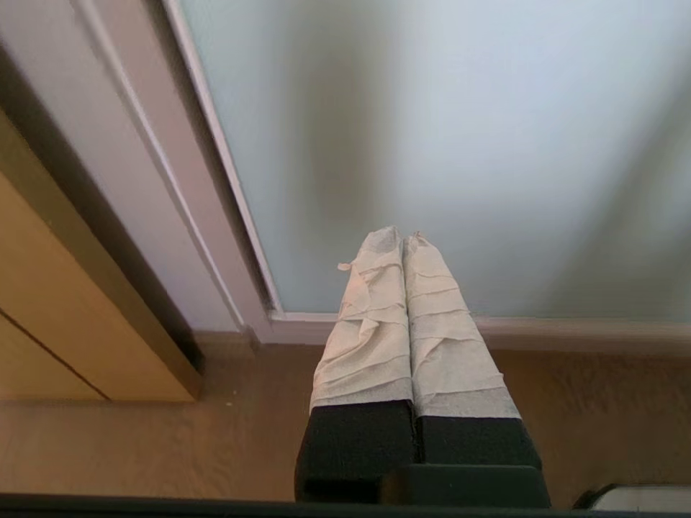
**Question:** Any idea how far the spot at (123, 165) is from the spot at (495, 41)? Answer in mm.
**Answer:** Close to 406 mm.

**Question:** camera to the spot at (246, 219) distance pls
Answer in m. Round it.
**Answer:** It's about 0.63 m away.

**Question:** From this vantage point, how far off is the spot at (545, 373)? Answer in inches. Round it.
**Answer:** Roughly 32 in.

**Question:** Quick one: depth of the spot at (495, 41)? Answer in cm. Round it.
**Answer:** About 42 cm from the camera.

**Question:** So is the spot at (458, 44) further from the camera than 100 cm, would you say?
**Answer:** No.

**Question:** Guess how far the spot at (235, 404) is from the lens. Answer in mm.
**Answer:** Close to 802 mm.

